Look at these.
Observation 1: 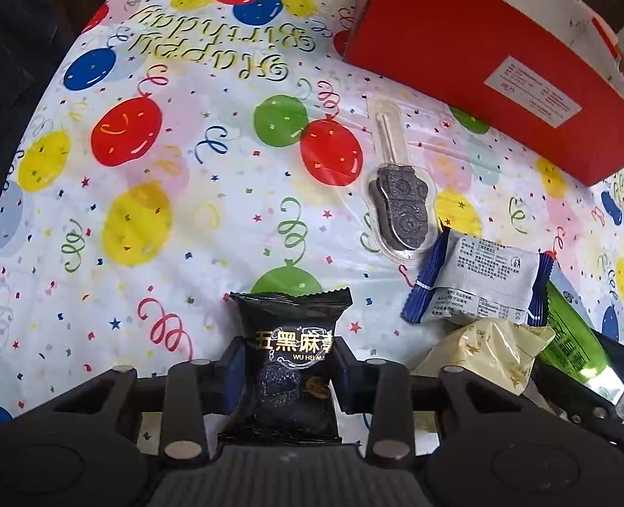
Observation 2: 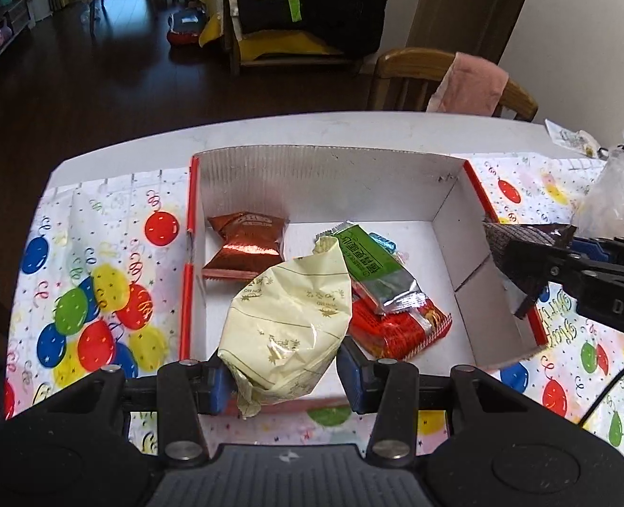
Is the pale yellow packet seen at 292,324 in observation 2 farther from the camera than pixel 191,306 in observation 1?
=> nope
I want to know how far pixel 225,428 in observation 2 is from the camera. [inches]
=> 10.8
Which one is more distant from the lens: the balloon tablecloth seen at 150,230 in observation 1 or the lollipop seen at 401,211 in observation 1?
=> lollipop
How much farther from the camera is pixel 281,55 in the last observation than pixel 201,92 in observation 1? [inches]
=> 62.1
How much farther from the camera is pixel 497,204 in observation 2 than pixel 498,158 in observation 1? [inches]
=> 9.1
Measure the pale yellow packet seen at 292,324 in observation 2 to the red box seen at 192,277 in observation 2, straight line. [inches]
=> 5.0
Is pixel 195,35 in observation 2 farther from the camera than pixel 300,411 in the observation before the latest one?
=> yep
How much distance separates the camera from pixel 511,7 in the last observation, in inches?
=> 69.2
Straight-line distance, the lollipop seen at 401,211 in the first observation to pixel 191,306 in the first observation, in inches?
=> 5.0
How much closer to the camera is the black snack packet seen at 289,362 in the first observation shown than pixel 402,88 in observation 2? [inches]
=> 25.3
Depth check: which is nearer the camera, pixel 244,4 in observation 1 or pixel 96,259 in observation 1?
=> pixel 96,259 in observation 1
